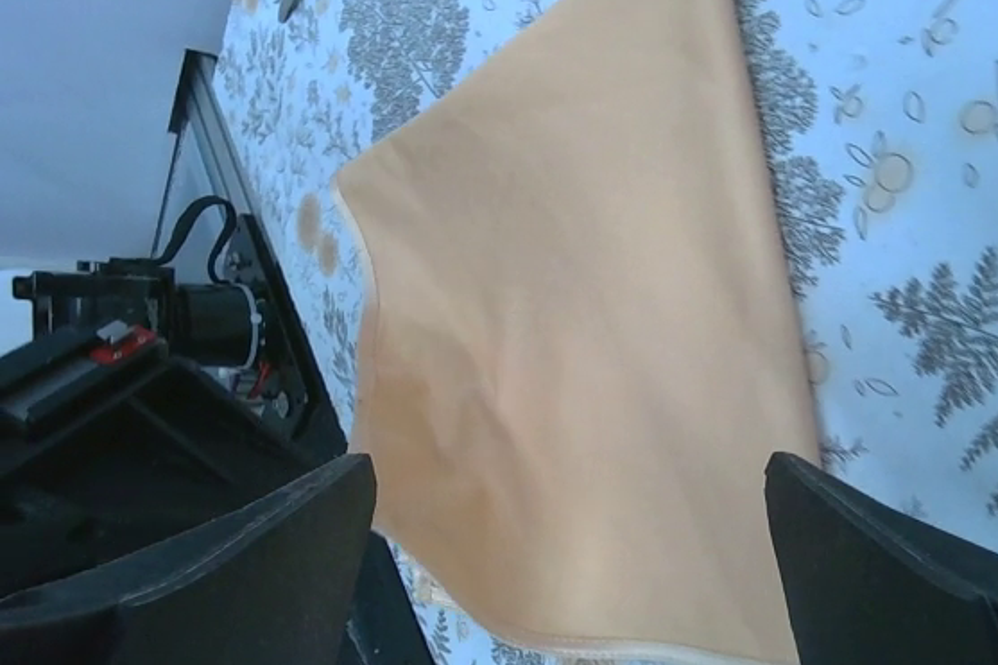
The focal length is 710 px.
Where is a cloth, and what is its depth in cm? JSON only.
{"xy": [583, 375], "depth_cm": 28.6}
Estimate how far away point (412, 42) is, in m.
0.380
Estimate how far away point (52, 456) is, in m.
0.189
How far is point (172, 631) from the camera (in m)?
0.075
